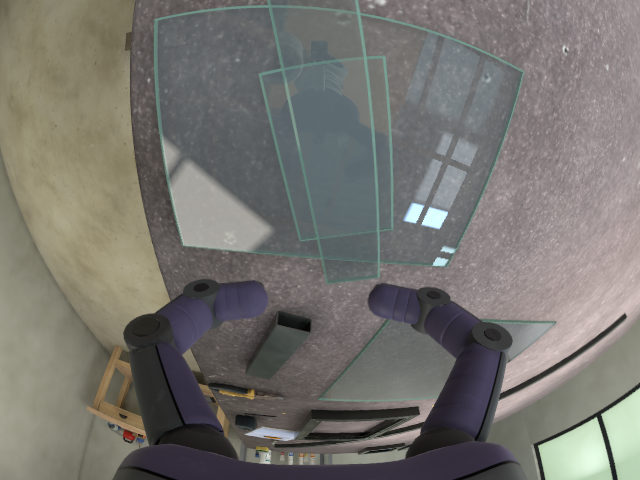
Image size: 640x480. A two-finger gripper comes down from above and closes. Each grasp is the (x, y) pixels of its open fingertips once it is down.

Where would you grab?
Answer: [[240, 346], [303, 351]]

